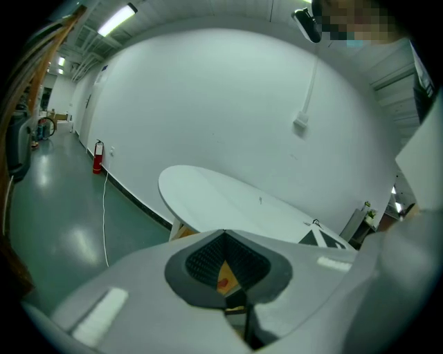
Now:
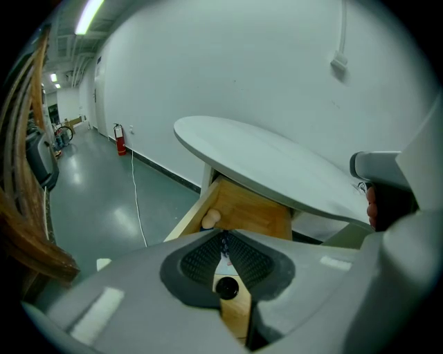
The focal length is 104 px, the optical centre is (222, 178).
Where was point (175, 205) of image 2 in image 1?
[142, 239]
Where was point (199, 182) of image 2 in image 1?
[169, 219]
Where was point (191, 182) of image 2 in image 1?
[161, 217]
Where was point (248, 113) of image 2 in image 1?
[220, 162]
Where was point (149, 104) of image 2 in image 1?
[136, 134]
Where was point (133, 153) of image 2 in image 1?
[108, 175]
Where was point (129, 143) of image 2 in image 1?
[106, 163]
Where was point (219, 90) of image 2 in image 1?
[199, 139]
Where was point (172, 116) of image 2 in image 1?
[154, 152]
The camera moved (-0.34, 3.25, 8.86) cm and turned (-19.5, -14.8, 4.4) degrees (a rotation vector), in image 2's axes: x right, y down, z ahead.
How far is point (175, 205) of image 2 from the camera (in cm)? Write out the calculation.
In image 1: (142, 239)
Lens distortion: too large to triangulate
Depth by eye ≈ 89.6 cm
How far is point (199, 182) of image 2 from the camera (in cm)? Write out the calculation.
In image 1: (169, 219)
Lens distortion: too large to triangulate
Depth by eye ≈ 96.4 cm
